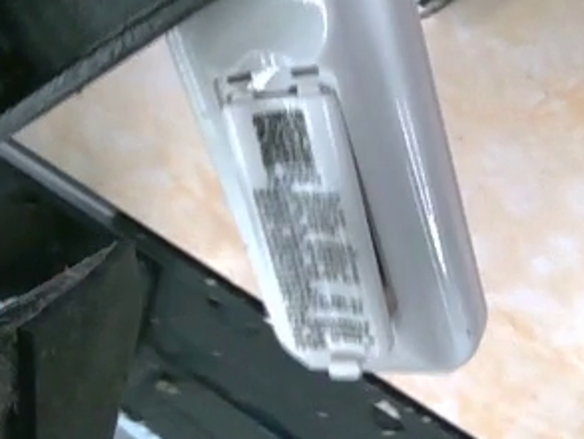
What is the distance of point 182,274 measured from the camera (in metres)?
0.520

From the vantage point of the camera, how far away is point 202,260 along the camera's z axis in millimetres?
512

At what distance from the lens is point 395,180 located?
16.0 cm

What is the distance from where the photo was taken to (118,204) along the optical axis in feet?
1.778

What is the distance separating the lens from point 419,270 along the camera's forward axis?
171mm

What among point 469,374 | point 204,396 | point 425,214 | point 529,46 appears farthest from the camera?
point 204,396

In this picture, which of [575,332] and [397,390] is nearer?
[575,332]

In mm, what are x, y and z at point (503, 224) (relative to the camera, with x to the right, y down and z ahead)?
(100, 2, 399)

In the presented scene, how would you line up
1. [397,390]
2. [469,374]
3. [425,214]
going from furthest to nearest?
[397,390] > [469,374] > [425,214]

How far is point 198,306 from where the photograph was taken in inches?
20.37

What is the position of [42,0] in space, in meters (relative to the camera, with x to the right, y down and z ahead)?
(-0.042, -0.038, 0.151)

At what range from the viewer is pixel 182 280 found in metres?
0.521

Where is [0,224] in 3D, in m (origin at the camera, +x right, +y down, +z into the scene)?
(-0.170, 0.002, 0.535)

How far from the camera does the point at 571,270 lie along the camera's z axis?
0.384m

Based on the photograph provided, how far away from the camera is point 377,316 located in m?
0.174

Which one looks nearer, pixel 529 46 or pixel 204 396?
pixel 529 46

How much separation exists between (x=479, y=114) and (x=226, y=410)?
234 mm

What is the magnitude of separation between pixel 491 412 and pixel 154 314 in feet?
0.706

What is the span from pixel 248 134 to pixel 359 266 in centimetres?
3.3

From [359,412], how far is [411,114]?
334 mm

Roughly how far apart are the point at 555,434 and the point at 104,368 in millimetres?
320
